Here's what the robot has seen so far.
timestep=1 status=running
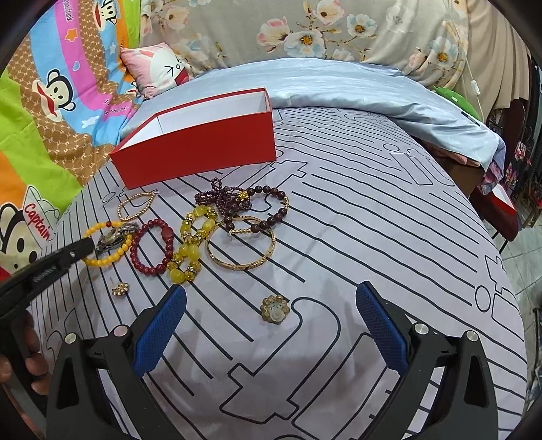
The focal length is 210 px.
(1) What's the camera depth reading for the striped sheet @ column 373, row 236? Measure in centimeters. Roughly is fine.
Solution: The camera is separated from the striped sheet @ column 373, row 236 by 16 centimetres.
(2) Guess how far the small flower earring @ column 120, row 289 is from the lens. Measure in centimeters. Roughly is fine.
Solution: The distance from the camera to the small flower earring @ column 120, row 289 is 14 centimetres.
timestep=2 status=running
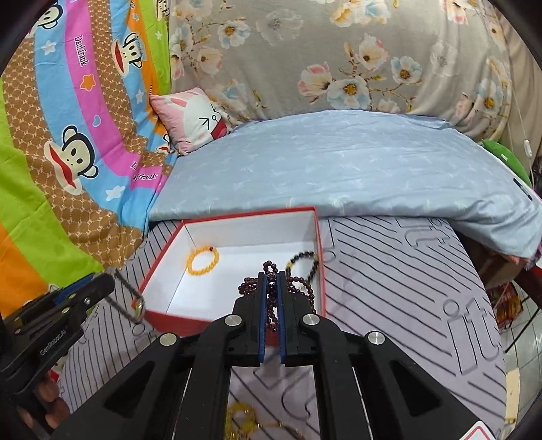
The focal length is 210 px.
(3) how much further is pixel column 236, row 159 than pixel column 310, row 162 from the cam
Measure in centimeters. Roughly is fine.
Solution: Compared with pixel column 310, row 162, pixel column 236, row 159 is farther from the lens by 12 centimetres.
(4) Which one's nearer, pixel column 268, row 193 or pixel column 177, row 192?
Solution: Of pixel column 268, row 193 and pixel column 177, row 192, the shallower in depth is pixel column 268, row 193.
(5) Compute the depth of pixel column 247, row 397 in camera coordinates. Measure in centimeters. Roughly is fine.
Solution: The camera is separated from pixel column 247, row 397 by 17 centimetres.
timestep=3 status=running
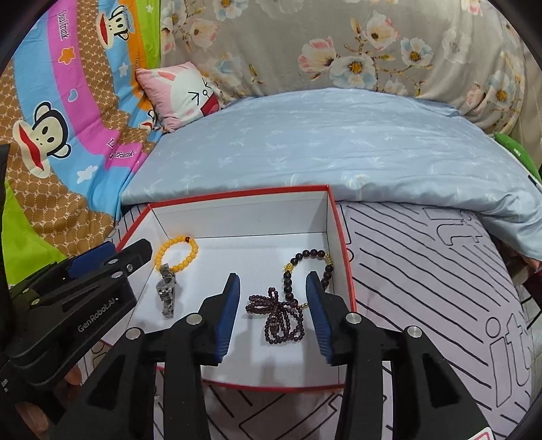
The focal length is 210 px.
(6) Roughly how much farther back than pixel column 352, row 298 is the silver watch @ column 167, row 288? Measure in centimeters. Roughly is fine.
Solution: The difference in camera distance, the silver watch @ column 167, row 288 minus pixel column 352, row 298, is 8 centimetres.
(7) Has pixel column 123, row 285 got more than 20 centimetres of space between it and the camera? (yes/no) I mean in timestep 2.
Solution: yes
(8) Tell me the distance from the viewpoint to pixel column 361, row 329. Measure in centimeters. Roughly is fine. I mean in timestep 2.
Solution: Pixel column 361, row 329 has a depth from the camera of 20 centimetres.
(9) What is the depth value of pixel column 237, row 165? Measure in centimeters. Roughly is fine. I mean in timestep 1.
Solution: The image puts pixel column 237, row 165 at a depth of 25 centimetres.
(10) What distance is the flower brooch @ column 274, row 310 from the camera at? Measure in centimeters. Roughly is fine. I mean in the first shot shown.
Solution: The flower brooch @ column 274, row 310 is at a depth of 13 centimetres.
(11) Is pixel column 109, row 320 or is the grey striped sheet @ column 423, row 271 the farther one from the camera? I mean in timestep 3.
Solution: Measured from the camera, the farther of pixel column 109, row 320 and the grey striped sheet @ column 423, row 271 is the grey striped sheet @ column 423, row 271.
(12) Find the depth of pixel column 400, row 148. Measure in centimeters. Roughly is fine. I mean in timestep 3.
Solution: The distance from the camera to pixel column 400, row 148 is 34 centimetres.
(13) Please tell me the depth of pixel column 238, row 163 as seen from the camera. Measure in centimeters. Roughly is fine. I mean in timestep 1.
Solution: Measured from the camera, pixel column 238, row 163 is 25 centimetres away.
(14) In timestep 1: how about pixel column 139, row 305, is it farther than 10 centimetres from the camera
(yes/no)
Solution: yes
